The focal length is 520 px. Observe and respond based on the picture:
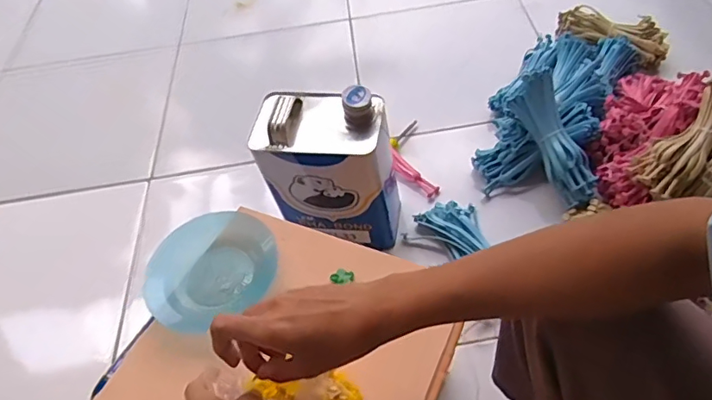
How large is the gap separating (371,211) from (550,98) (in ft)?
1.128

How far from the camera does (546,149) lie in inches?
30.18

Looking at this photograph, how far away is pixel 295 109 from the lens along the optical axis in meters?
0.694

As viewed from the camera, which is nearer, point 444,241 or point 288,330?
point 288,330

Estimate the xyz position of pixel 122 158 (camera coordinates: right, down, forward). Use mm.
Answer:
(-619, -116, 1474)

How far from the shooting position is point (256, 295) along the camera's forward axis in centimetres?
54.0

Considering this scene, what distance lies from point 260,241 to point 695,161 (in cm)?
56.4

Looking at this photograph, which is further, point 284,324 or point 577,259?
point 284,324

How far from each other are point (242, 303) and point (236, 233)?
0.248ft

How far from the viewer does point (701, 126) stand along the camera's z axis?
65.2cm

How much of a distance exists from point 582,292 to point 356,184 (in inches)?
15.60

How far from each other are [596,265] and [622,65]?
0.721m

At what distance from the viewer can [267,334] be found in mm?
371

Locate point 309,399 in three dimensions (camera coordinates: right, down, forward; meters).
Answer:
(-0.037, 0.168, 0.454)

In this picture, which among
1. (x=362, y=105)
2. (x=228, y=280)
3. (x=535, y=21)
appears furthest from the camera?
(x=535, y=21)

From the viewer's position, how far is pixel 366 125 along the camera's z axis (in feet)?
2.159

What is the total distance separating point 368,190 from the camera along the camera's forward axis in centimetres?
68.9

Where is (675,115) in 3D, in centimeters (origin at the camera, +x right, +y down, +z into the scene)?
(45.3, -12.0, 68.6)

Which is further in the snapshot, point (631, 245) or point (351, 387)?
point (351, 387)

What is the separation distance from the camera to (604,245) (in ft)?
1.018

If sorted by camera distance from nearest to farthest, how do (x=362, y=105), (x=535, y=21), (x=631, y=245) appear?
(x=631, y=245), (x=362, y=105), (x=535, y=21)

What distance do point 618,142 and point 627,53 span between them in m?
0.224

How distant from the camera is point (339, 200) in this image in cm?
72.2
